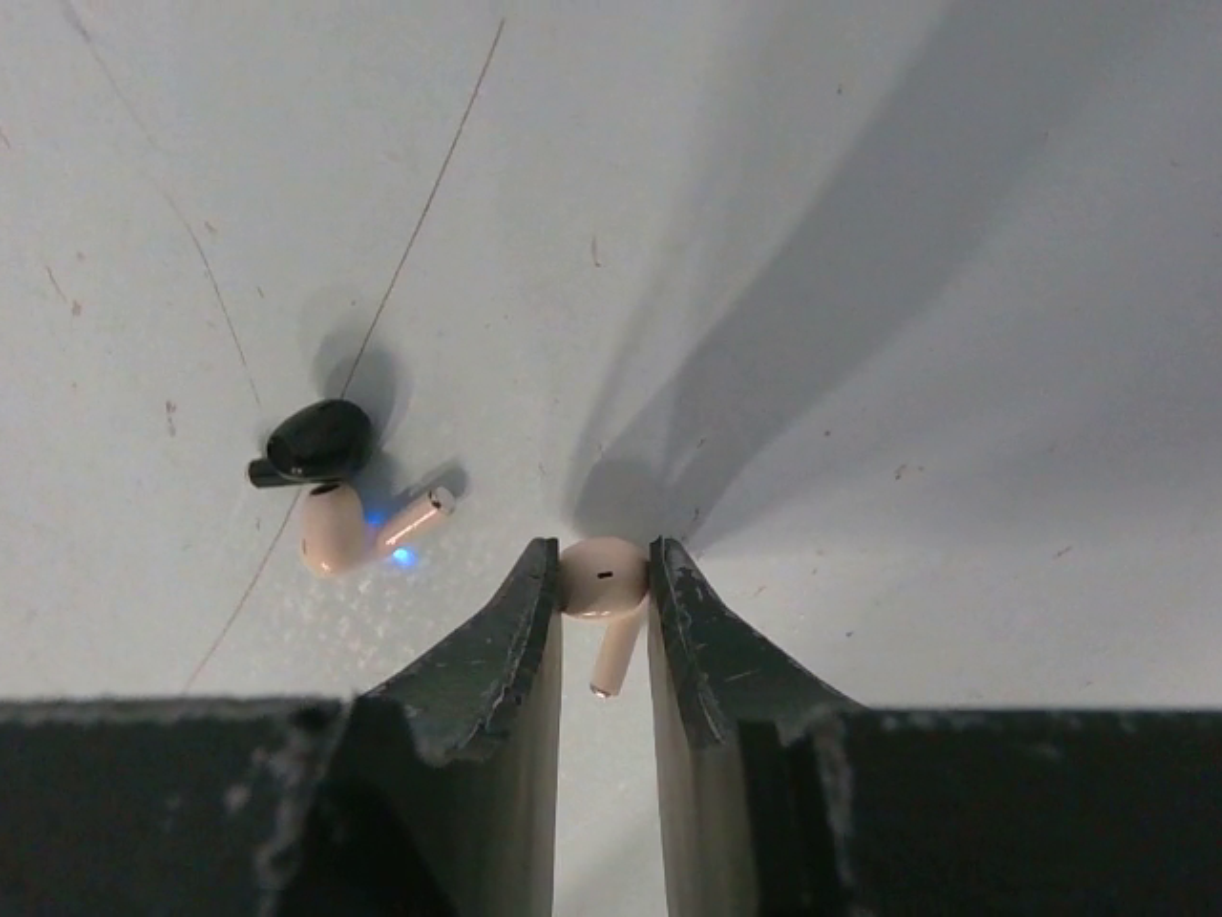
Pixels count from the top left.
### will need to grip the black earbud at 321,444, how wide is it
around 0.7in

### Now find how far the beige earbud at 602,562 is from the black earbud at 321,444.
around 2.1in

